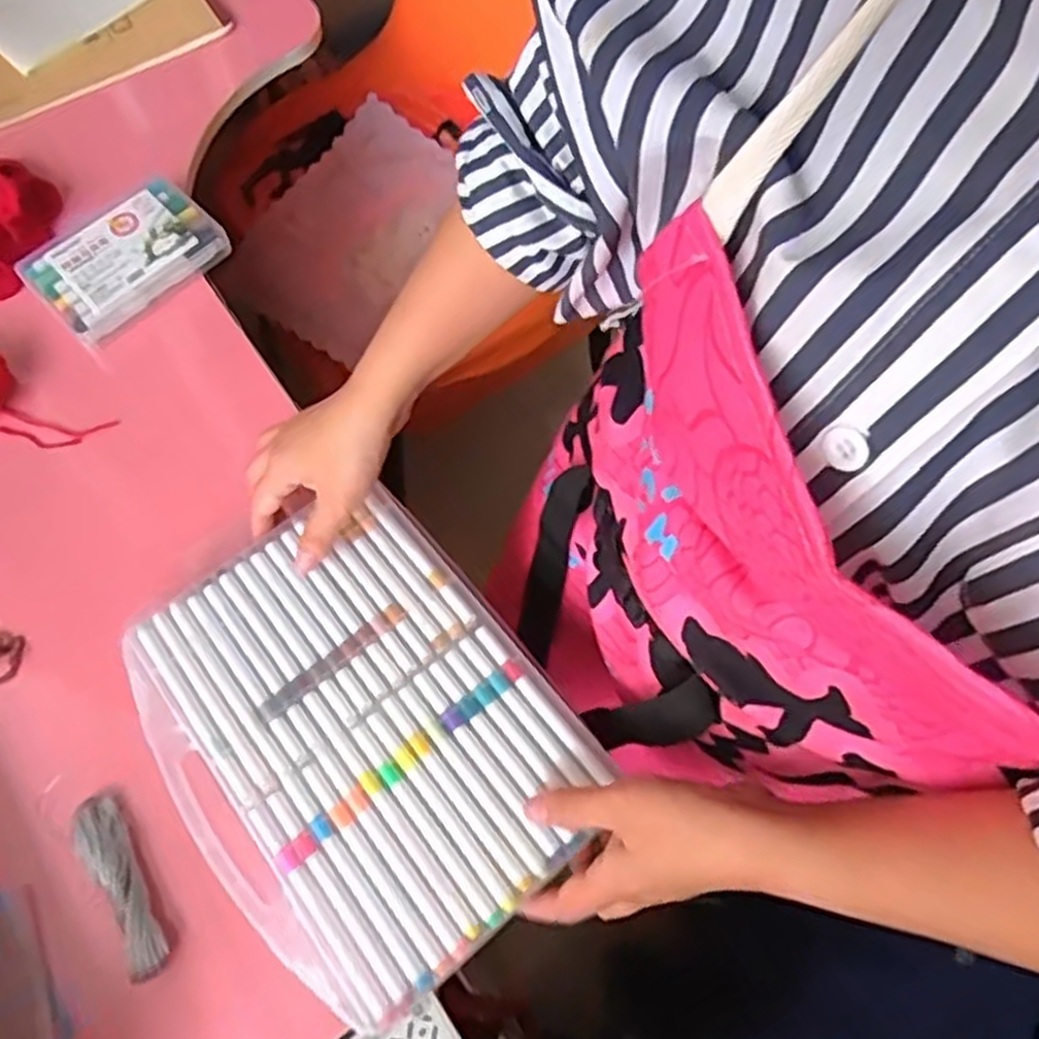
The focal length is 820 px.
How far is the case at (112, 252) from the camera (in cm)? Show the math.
Edge pixels: (52, 309), (206, 212)
True span ≈ 14.9 cm
Span in the image = √((206 - 52)² + (309 - 212)²) = 182 px
Distance from the camera = focal length · true span / span in the image = 820 · 14.9 / 182 = 67.1 cm
